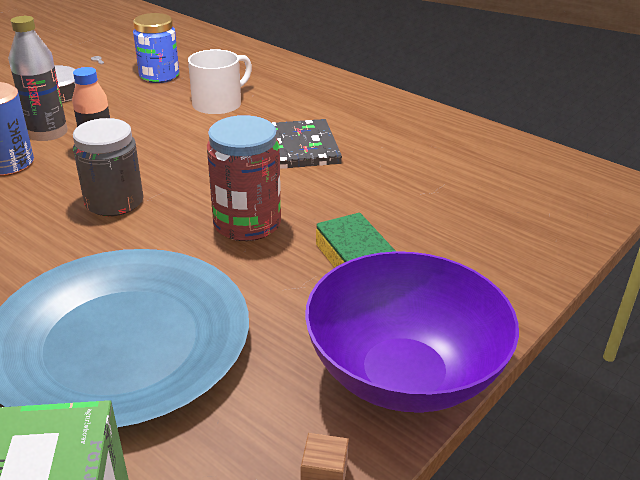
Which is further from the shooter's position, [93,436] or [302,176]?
[302,176]

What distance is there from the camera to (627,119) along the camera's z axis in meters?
2.993

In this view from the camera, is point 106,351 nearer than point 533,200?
Yes

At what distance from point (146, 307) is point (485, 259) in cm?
39.6

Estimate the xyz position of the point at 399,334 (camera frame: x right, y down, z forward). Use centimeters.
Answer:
(8.2, 9.8, 75.2)

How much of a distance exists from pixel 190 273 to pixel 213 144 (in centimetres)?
14.8

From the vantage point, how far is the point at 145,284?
0.809 meters

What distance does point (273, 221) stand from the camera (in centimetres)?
88.8

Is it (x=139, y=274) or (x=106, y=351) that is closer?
(x=106, y=351)

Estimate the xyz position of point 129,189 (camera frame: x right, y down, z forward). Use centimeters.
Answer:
(-23.9, -6.3, 91.5)

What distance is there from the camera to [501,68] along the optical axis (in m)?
3.411

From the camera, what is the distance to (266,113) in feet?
3.863

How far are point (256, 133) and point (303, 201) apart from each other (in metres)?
0.157

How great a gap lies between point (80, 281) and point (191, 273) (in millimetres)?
121

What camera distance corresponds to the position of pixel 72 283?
79.9cm

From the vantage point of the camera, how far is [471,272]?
2.404 ft

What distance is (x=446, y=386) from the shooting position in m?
0.694
